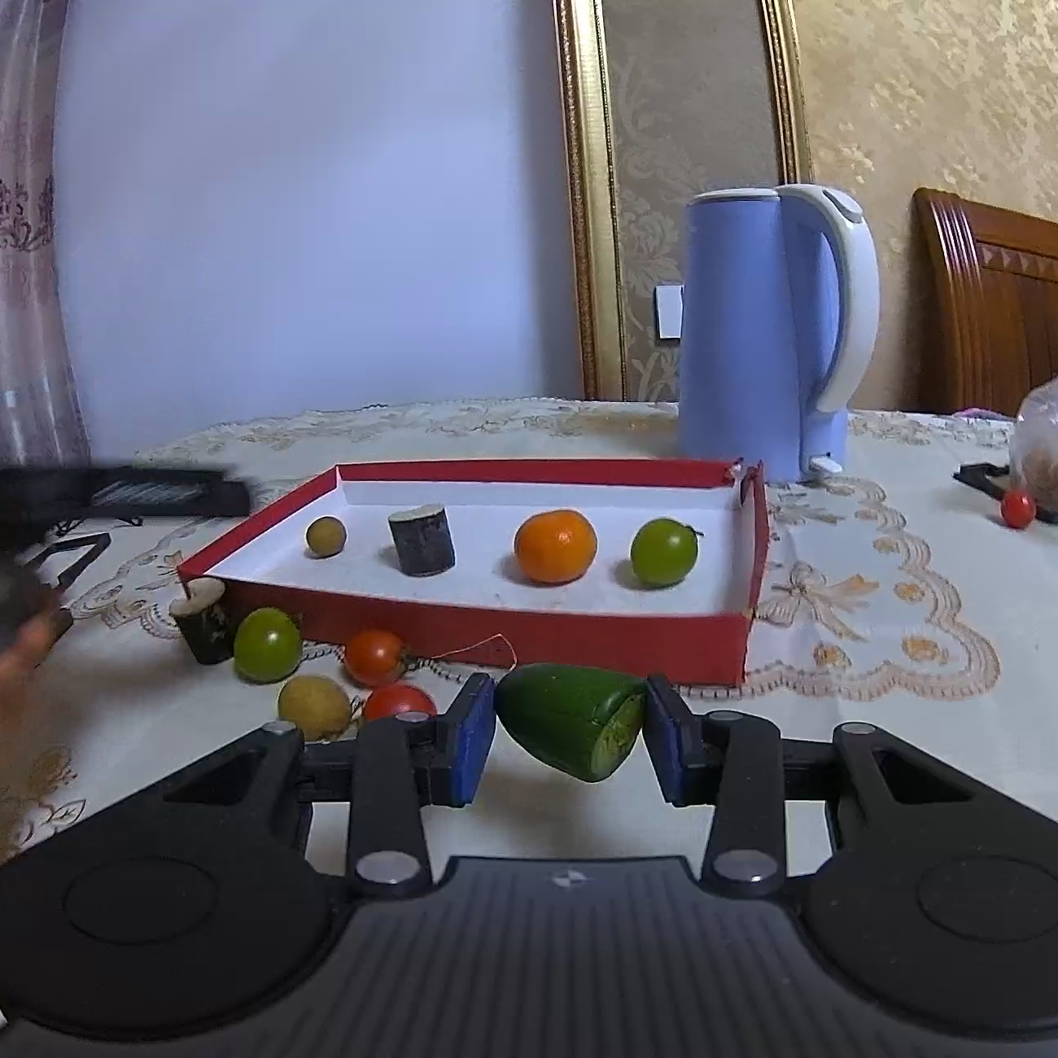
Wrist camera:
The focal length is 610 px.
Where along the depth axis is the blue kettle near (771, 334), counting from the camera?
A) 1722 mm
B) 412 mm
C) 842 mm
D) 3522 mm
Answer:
B) 412 mm
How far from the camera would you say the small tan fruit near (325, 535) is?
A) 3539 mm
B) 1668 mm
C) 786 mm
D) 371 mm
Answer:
D) 371 mm
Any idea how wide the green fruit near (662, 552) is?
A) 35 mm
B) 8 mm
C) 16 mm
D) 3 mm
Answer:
A) 35 mm
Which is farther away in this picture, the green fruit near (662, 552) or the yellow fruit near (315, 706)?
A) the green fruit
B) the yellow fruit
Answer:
A) the green fruit
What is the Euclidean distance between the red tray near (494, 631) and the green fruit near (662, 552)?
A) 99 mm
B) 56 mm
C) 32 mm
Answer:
A) 99 mm
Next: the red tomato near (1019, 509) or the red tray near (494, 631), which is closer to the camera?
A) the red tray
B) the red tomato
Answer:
A) the red tray
